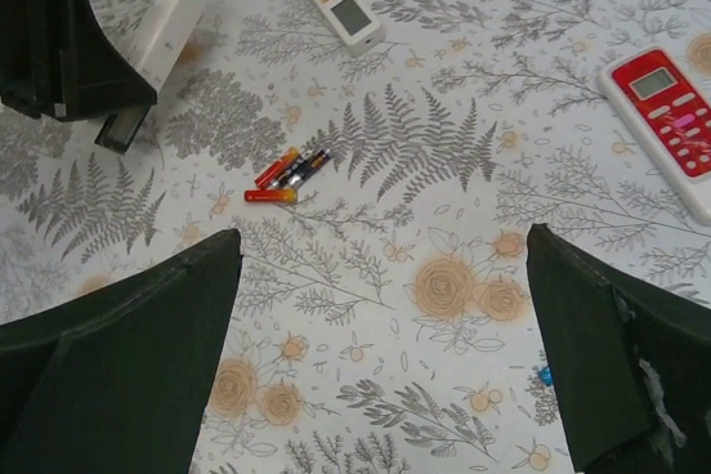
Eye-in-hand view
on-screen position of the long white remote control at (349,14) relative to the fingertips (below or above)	Above.
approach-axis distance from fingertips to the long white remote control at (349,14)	12 inches.
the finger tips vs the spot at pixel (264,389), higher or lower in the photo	Higher.
